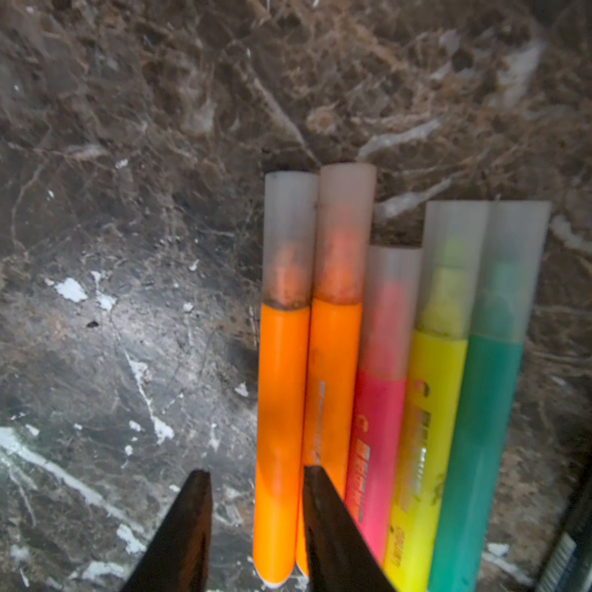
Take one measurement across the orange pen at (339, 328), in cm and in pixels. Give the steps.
Physical size ≈ 1.4 cm
Edges: (310, 326), (359, 331)
Apparent size = √((359 - 310)² + (331 - 326)²) = 49 px
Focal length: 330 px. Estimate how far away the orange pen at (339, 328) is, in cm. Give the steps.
Depth = focal length · physical size / apparent size = 330 · 1.4 / 49 = 9.4 cm
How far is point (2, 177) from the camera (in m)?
0.109
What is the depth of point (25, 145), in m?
0.106
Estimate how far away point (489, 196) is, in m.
0.098
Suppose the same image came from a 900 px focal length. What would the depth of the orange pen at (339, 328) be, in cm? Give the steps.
Depth = focal length · physical size / apparent size = 900 · 1.4 / 49 = 25.7 cm
